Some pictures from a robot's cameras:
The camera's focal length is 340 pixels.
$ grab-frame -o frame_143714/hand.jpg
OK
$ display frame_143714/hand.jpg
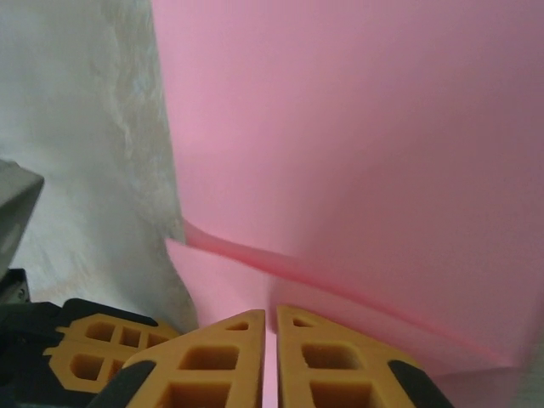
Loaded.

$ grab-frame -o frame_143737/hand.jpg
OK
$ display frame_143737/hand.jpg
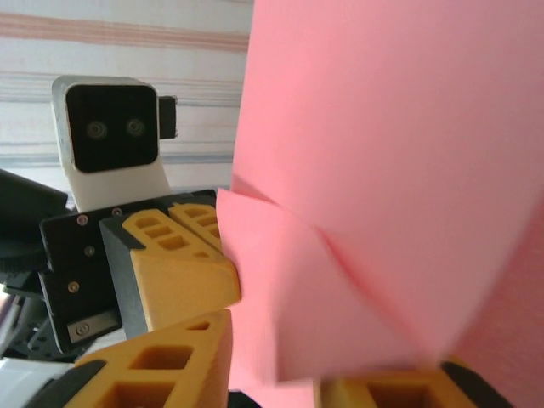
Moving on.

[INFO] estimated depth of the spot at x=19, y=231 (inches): 8
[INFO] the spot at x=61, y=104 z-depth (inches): 6
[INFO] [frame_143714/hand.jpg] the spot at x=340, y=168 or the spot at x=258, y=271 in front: spot at x=340, y=168
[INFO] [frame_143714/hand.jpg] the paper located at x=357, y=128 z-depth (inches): 3
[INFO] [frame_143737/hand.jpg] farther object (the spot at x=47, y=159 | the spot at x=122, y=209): spot at x=47, y=159
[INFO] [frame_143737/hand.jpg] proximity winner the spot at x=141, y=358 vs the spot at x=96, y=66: spot at x=141, y=358
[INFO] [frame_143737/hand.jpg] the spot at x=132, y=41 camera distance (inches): 23
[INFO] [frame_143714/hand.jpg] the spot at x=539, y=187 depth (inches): 2
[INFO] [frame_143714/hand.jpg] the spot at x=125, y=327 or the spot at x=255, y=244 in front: spot at x=255, y=244
